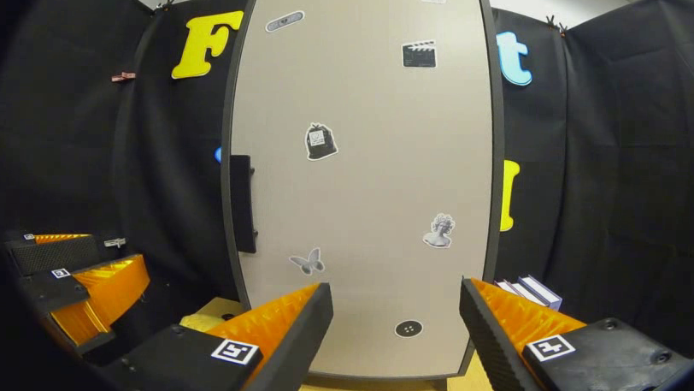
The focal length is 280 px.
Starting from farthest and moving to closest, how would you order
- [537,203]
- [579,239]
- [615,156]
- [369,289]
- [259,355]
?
[537,203] → [579,239] → [615,156] → [369,289] → [259,355]

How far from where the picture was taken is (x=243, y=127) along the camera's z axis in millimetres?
328

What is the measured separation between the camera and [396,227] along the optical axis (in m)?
0.315

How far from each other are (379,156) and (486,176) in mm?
127

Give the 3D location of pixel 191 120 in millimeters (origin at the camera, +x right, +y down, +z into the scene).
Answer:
(-514, -251, 756)

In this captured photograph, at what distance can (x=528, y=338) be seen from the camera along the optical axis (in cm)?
7.2

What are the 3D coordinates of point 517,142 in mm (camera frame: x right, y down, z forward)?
(599, -200, 812)

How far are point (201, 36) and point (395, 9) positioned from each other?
0.797 metres

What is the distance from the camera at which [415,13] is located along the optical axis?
26.0 cm

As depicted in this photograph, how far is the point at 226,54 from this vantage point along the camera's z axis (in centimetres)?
71.3

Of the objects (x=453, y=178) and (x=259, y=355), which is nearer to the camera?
(x=259, y=355)

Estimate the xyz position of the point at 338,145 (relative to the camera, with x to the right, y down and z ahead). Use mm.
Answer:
(-10, -65, 309)

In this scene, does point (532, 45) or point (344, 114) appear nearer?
point (344, 114)

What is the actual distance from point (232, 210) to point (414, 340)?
0.324 metres

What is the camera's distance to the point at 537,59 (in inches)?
29.04

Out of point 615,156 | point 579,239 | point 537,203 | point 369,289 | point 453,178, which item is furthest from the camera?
point 537,203

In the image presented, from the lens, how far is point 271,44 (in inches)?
11.98

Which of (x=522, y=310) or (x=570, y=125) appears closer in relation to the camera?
(x=522, y=310)

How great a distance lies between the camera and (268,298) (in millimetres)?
370

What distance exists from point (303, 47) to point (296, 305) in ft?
1.054

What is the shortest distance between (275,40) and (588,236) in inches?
41.45

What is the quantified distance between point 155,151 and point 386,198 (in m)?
0.846

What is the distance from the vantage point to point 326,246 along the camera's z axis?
1.103ft
